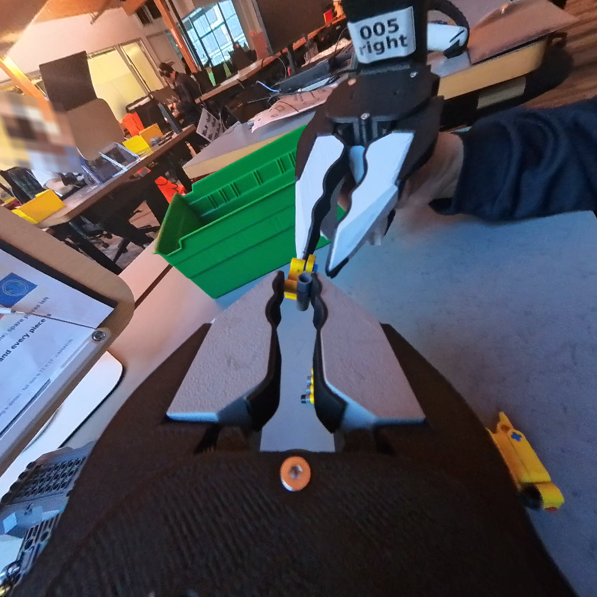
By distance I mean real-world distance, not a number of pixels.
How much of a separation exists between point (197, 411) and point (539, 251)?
300mm

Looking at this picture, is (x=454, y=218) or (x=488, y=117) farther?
(x=454, y=218)

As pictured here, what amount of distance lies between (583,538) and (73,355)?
0.39 m

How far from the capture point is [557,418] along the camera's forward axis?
0.492 ft

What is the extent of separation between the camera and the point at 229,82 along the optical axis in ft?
8.64

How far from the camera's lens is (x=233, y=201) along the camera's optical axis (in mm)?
463

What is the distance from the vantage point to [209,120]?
2.89 meters

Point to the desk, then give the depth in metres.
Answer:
[484,323], 0.202 metres

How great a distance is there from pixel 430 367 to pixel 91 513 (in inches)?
3.43

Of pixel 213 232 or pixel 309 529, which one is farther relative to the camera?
pixel 213 232

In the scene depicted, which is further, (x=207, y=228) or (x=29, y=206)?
(x=29, y=206)

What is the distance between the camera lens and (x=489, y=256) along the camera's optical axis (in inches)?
9.52

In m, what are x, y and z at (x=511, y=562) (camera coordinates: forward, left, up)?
(0.040, -0.034, -0.042)

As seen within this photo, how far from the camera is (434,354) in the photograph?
7.91 inches

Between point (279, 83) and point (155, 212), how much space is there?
6.405ft

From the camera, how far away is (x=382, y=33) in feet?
0.52

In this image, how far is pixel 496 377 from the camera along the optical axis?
0.575 ft

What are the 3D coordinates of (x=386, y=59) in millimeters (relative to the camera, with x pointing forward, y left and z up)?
(176, -61, 168)
